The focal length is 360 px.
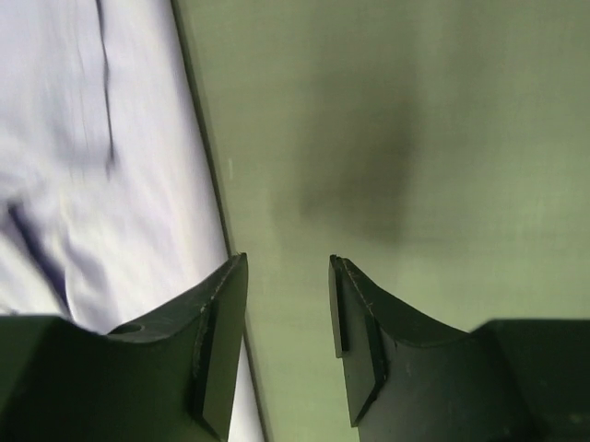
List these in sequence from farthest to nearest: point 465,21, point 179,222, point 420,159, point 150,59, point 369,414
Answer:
point 179,222
point 150,59
point 420,159
point 465,21
point 369,414

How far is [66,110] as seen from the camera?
18.8 centimetres

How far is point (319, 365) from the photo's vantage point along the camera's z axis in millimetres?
197

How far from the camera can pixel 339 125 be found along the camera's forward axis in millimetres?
147

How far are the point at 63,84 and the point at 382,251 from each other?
18.2 centimetres

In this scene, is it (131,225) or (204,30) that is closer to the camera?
(204,30)

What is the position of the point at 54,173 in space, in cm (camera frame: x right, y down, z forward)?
(-14.1, -2.7, 20.8)

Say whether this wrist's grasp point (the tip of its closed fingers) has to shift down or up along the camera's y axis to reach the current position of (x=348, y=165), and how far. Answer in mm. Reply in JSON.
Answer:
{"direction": "up", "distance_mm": 41}

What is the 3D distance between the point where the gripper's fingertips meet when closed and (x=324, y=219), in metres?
0.029

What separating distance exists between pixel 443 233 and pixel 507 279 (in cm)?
3.2

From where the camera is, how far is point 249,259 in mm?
187

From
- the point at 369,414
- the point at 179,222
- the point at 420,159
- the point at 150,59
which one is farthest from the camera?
the point at 179,222

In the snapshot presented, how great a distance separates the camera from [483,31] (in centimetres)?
12.0

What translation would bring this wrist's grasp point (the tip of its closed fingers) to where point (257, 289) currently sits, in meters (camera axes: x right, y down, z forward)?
(-0.018, 0.019, 0.043)

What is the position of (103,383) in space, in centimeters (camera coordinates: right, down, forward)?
(-2.5, 2.1, 4.6)

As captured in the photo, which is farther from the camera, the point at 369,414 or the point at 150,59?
the point at 150,59

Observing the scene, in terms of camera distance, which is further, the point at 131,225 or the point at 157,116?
the point at 131,225

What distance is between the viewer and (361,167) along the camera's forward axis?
0.150 meters

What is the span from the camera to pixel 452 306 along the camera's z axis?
0.158m

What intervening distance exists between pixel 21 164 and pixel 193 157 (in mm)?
121

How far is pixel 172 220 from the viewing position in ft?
0.639

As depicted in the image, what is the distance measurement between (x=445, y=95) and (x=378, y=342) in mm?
98

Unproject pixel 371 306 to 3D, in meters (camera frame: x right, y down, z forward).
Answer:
(0.019, 0.021, 0.090)

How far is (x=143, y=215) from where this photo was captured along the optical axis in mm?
201

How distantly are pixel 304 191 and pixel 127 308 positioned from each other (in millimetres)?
151

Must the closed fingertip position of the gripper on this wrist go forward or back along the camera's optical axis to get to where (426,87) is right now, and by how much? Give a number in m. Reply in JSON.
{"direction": "back", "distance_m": 0.018}

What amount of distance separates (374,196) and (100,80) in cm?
14.7
